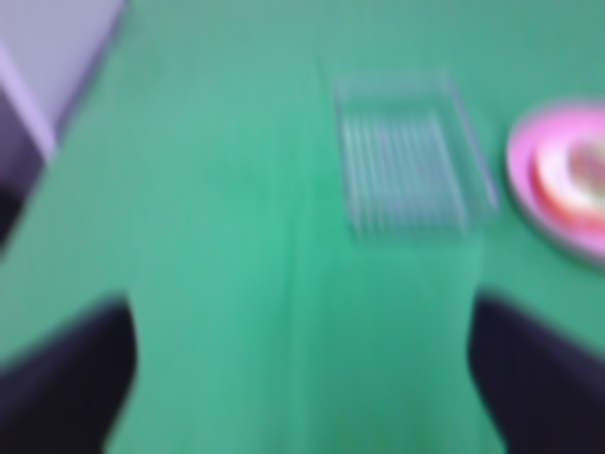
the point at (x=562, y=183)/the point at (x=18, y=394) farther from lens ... the point at (x=562, y=183)
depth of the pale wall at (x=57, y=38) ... 57.9 centimetres
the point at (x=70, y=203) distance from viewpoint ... 47.9 centimetres
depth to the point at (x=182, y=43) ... 67.6 centimetres
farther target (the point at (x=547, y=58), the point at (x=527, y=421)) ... the point at (x=547, y=58)
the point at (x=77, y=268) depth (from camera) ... 42.8 centimetres
